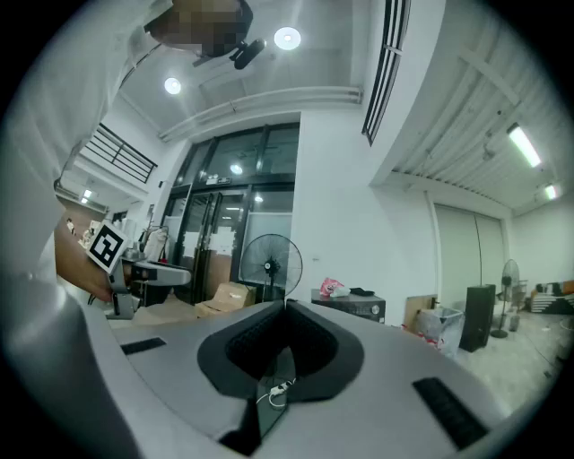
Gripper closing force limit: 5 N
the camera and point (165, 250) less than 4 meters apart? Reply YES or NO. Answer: YES.
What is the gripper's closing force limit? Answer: 5 N
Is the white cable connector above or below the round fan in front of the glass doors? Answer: Below
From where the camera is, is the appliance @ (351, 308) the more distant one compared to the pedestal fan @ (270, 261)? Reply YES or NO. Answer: NO.
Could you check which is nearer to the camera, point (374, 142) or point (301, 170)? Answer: Point (374, 142).
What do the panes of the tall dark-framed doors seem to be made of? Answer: Glass
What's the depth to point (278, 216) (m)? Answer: Around 2.43 meters.
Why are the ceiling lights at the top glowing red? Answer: The ceiling lights at the top are glowing white, not red.
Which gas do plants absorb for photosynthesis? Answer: Carbon dioxide
